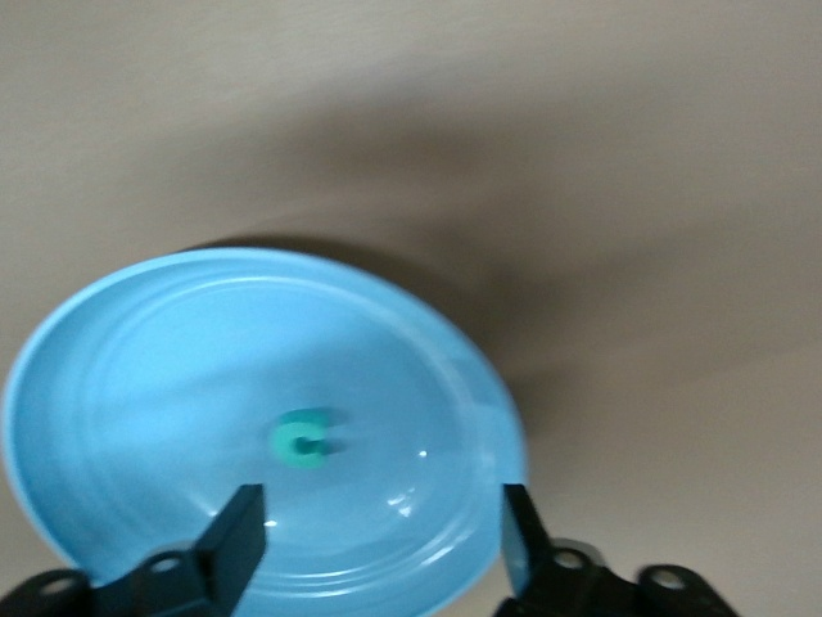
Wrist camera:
How far left/right, up/down and in/out from the fingertips is the blue plate at (143, 348)?
Left by 9.1 cm, up by 4.7 cm, forward by 2.5 cm
